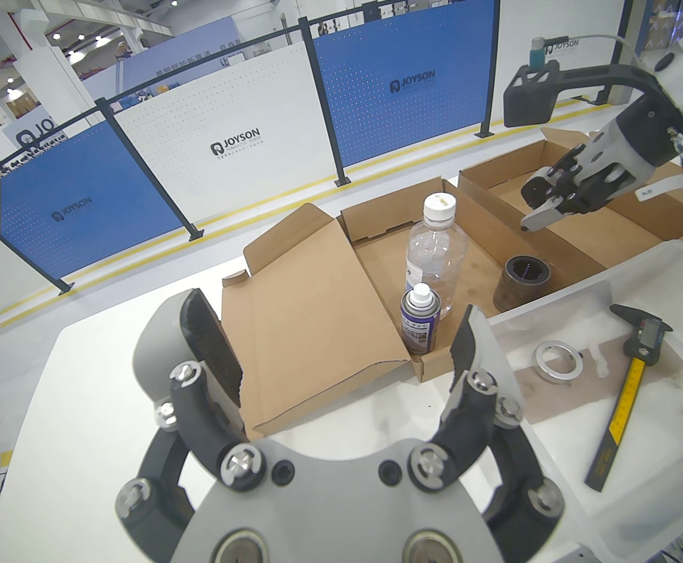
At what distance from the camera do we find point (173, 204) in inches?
86.08

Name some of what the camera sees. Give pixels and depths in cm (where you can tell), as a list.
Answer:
- metal ring (558, 360)
- clear bottle (435, 250)
- small spray can (421, 320): 28.3 cm
- clear plastic bin (603, 290)
- dark metal cylinder (520, 283): 30.1 cm

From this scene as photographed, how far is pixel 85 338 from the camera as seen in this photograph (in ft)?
1.753

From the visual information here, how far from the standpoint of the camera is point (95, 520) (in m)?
0.295

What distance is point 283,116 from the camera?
194.9 centimetres

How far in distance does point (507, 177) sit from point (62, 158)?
279.0 centimetres

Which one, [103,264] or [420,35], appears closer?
[420,35]

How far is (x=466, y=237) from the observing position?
0.284m

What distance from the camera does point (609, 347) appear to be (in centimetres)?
29.1

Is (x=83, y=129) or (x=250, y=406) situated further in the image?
(x=83, y=129)

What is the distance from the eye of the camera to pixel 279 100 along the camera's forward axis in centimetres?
187.3

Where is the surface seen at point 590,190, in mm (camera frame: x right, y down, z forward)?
(224, -91, 209)

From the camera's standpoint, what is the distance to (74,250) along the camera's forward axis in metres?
2.222

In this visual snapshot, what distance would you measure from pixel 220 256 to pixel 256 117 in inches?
44.07

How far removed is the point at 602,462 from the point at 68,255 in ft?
11.366

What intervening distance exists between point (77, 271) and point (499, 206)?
3599 mm

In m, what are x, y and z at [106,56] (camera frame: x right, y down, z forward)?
(-1.902, -1.961, 1.869)
